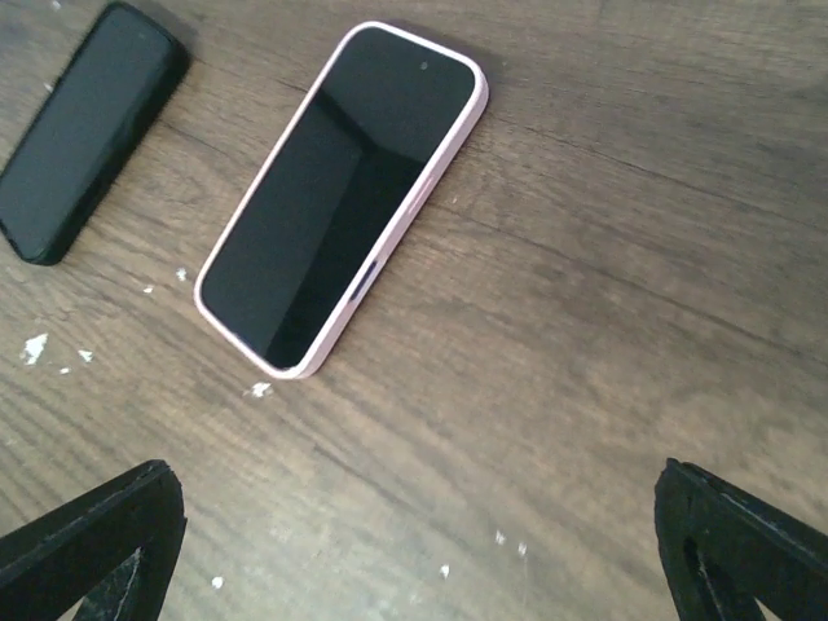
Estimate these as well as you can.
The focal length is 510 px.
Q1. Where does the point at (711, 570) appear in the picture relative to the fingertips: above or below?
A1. In the picture, the point at (711, 570) is below the fingertips.

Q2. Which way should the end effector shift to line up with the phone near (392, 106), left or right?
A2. From what I can see, left.

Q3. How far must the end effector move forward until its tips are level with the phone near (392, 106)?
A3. 15.3 cm ahead.

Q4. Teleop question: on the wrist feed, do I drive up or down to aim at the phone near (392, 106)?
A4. Camera frame says up.

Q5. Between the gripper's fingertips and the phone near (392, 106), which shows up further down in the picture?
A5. In the picture, the gripper's fingertips appear further down.

